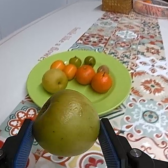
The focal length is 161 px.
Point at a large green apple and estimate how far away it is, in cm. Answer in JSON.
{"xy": [67, 123], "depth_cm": 9.4}
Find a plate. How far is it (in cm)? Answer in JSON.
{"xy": [121, 92], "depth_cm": 29.3}
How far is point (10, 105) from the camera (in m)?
0.310
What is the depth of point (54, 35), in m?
0.578
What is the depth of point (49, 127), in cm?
9.6
